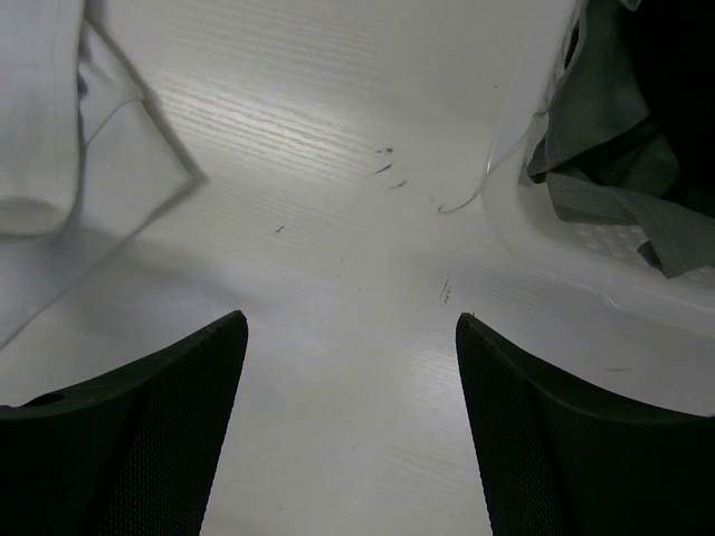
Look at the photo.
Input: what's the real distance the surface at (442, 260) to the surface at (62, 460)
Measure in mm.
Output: 243 mm
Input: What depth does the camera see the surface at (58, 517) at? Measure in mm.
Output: 64 mm
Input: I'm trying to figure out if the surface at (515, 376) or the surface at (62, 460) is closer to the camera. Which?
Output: the surface at (62, 460)
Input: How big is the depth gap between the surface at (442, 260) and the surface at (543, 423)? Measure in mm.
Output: 208 mm
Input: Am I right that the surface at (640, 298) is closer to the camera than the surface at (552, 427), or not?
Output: no
